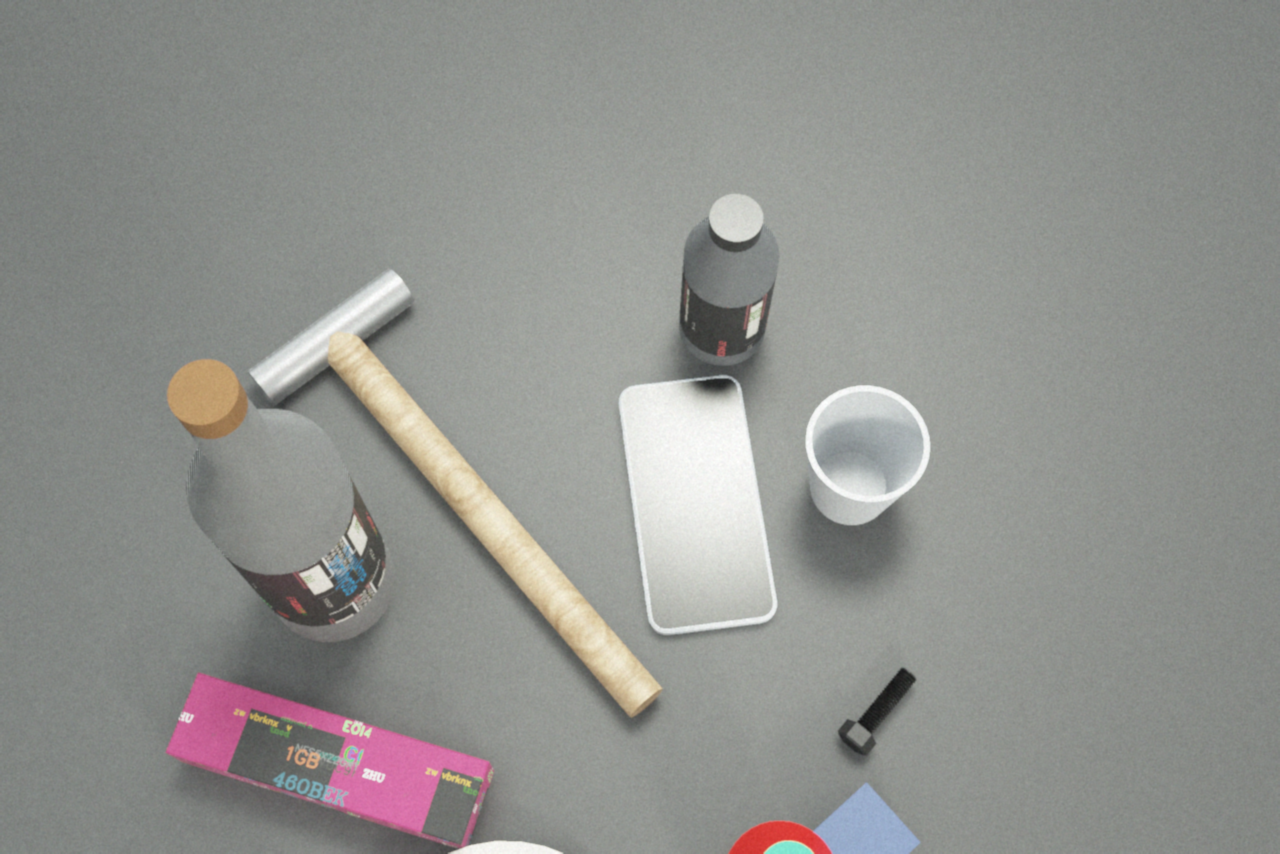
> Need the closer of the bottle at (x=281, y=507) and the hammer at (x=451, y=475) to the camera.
The bottle
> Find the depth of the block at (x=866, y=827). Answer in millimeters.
Around 838 mm
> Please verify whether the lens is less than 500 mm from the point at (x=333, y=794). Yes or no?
No
